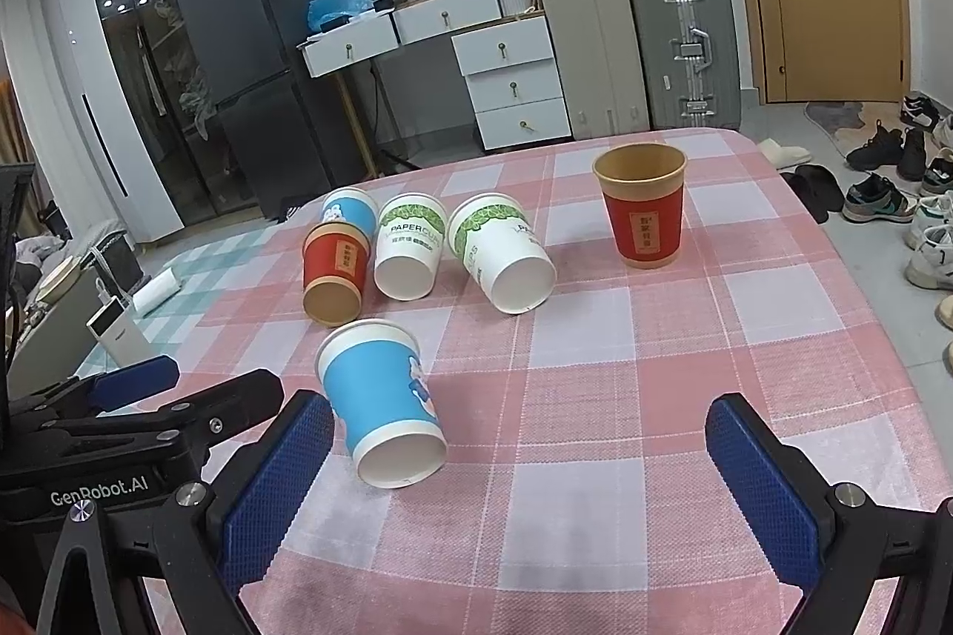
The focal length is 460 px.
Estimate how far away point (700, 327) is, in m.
0.30
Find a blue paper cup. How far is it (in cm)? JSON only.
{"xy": [368, 367], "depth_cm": 24.8}
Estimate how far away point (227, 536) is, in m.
0.06
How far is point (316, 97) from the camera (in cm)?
177.6
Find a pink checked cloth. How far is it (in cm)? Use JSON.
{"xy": [578, 567], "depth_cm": 18.7}
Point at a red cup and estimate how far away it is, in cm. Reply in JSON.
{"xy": [644, 213], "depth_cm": 32.7}
